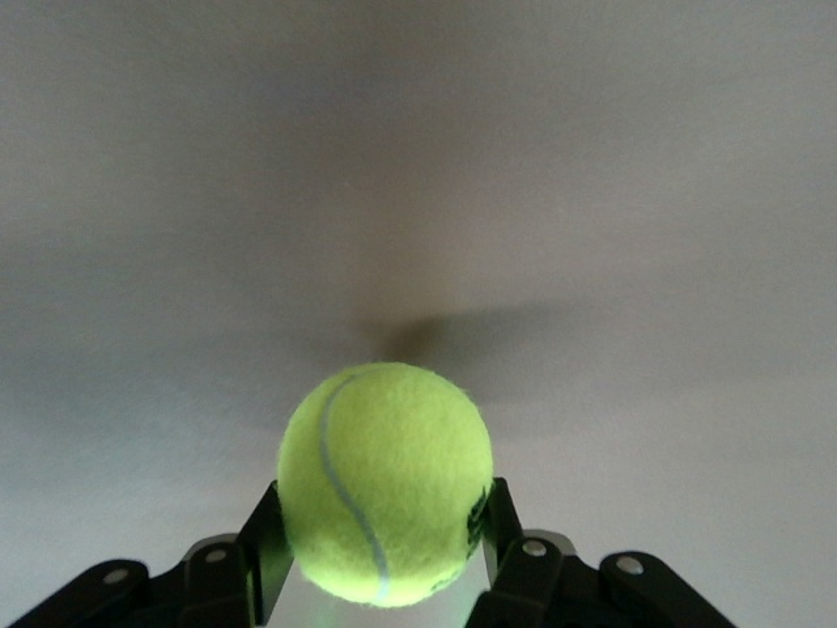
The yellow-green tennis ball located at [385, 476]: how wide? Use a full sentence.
From the image, the width of the yellow-green tennis ball located at [385, 476] is estimated at 2.0 inches.
